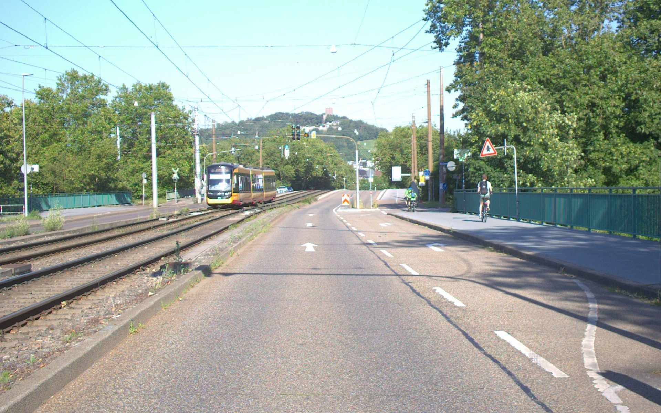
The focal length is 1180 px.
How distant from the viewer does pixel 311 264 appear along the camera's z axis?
80.0 feet

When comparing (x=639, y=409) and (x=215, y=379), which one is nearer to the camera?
(x=639, y=409)

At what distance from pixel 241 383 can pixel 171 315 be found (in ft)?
17.1

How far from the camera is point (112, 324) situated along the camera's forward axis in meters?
12.6

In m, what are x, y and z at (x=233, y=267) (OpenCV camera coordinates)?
(-1.88, 1.29, 23.28)

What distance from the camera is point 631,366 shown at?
34.5 feet

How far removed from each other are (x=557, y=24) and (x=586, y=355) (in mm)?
59252

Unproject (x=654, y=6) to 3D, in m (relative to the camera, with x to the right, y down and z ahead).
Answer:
(19.77, -11.81, 71.58)

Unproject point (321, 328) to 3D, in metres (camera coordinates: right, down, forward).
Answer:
(-0.08, 1.38, 13.05)

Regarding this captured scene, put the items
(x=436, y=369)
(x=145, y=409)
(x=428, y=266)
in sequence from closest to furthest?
(x=145, y=409) < (x=436, y=369) < (x=428, y=266)

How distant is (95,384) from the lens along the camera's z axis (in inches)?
365

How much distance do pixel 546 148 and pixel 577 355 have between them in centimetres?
4826

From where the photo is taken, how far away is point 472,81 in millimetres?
69337

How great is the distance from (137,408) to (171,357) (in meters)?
2.47

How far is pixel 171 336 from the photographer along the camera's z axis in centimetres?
1220

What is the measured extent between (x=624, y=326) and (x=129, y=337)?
18.7ft

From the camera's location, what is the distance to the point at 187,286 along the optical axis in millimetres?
16916

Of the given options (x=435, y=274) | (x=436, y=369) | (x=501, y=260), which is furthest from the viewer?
(x=501, y=260)

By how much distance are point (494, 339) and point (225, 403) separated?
457 centimetres

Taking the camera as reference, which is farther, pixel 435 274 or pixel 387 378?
pixel 435 274

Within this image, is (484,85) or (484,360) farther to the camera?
(484,85)

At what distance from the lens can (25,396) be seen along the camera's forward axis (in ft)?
26.0

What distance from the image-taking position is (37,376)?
907 cm
